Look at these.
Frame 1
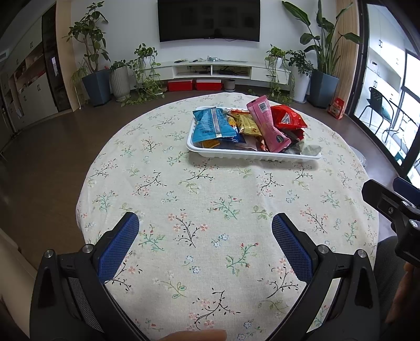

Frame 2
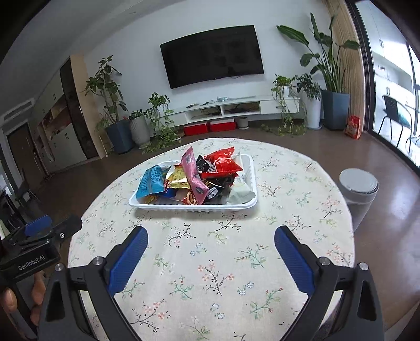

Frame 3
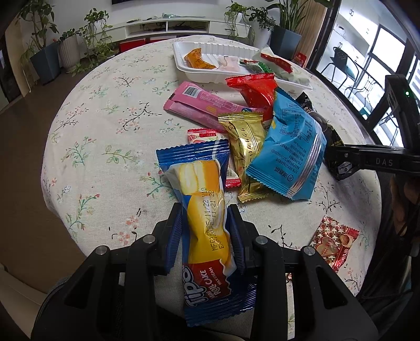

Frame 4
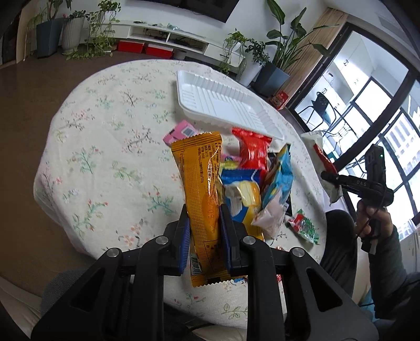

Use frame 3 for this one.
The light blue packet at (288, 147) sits 12 centimetres from the camera.
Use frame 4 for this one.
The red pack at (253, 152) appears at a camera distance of 24 centimetres.
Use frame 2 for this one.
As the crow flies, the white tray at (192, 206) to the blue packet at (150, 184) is 11 centimetres.
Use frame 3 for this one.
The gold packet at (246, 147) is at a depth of 14 centimetres.
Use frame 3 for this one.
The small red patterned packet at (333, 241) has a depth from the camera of 10 centimetres.
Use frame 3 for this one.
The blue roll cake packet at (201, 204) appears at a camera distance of 10 centimetres.
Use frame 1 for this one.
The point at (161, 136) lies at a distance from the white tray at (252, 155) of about 22 centimetres.
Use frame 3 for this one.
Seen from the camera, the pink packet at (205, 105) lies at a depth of 17 centimetres.
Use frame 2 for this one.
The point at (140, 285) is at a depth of 19 centimetres.
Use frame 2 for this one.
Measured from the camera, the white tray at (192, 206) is 29 centimetres away.
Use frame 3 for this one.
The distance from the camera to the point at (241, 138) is 14 centimetres.
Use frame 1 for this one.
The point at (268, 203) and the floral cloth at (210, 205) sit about 9 centimetres from each other.
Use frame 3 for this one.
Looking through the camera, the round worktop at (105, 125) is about 17 centimetres away.
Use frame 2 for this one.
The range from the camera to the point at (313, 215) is 24 centimetres.
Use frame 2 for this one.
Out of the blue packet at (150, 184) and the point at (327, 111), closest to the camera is the blue packet at (150, 184).
